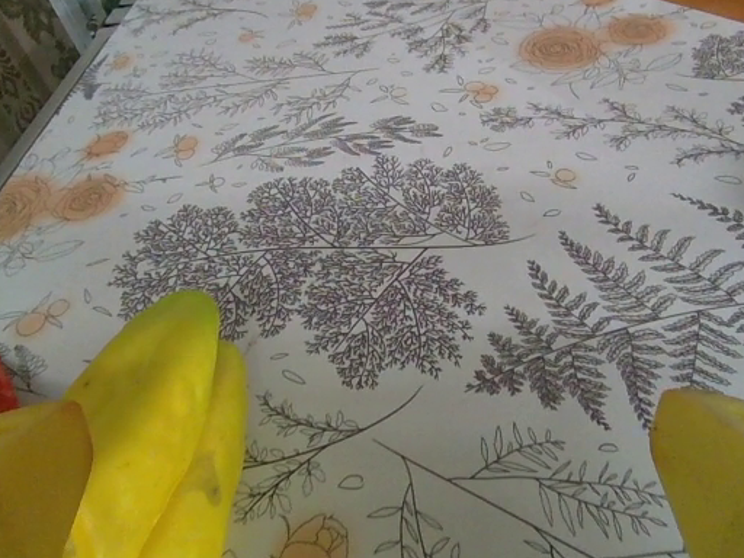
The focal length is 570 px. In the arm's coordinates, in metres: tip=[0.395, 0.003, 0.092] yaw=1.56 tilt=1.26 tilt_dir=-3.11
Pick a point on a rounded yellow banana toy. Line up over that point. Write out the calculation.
Rounded yellow banana toy: pixel (164, 420)
Spot straight below the gripper: (408, 555)
Gap right in the picture: about -0.050 m
Gap up in the picture: about 0.016 m
Picture right, in the arm's axes = (cos(yaw), sin(yaw)) = (cos(1.56), sin(1.56)) = (0.011, 1.000)
Picture up, in the arm's axes = (-sin(yaw), cos(yaw)) = (-1.000, 0.011)
Move = gap right * picture right + gap up * picture up = -0.050 * (0.011, 1.000) + 0.016 * (-1.000, 0.011) = (-0.017, -0.050) m
New position = tip + move = (0.395, 0.003) + (-0.017, -0.050) = (0.378, -0.047) m
Length of the move = sqrt((-0.017)^2 + (-0.050)^2) = 0.053 m
Lined up to begin with (within 0.02 m)? 0.053 >= 0.02, so no
